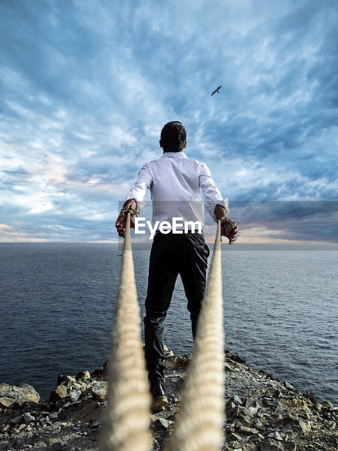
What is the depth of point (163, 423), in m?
4.902
